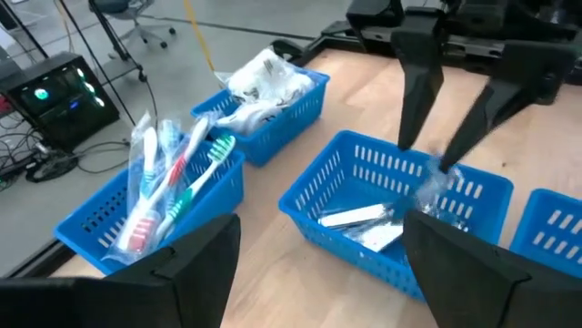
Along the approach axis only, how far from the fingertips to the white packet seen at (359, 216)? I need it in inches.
5.9 inches.
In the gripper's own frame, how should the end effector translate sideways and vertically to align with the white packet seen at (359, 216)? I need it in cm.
Shift 5.2 centimeters to the right and 8.4 centimeters down.
